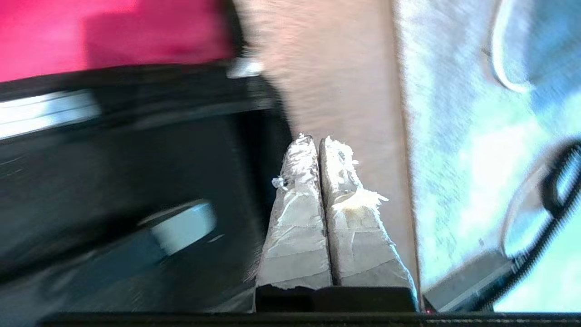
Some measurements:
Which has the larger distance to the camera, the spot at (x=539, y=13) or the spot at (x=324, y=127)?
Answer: The spot at (x=539, y=13) is further.
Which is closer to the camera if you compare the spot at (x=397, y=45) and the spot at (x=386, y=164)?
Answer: It looks like the spot at (x=397, y=45) is nearer.
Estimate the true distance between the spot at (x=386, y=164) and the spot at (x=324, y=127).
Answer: approx 0.138 metres
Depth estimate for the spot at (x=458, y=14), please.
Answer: About 0.386 metres.
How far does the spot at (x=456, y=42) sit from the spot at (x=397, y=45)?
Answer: Just about 0.106 metres.
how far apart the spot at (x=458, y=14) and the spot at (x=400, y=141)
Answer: Close to 0.184 metres.
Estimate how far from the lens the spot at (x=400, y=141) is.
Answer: About 0.449 metres from the camera.
